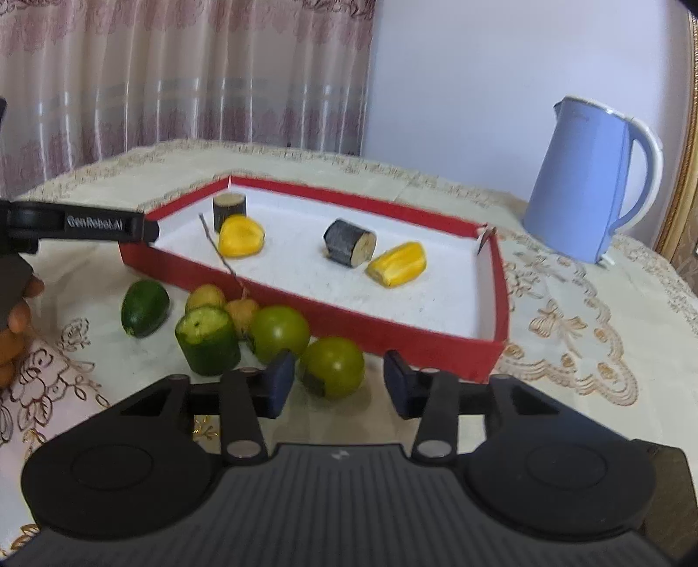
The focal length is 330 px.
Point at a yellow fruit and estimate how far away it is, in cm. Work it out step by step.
Position in the image: (403, 262)
Opposite edges: (389, 250), (405, 282)
Apparent span = √((405 − 389)² + (282 − 250)²) = 36 px
Actual span ≈ 3.0 cm
Depth = focal length × actual span / apparent span = 330 × 3.0 / 36 = 27.5 cm
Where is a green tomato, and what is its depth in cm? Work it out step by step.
Position in the image: (277, 327)
Opposite edges: (249, 339), (308, 325)
Apparent span = √((308 − 249)² + (339 − 325)²) = 61 px
Actual span ≈ 3.5 cm
Depth = focal length × actual span / apparent span = 330 × 3.5 / 61 = 18.9 cm
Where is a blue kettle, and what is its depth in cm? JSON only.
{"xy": [575, 203], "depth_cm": 36.4}
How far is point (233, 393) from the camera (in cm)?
7.7
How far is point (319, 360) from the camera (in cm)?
16.0
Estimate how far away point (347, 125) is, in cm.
134.4
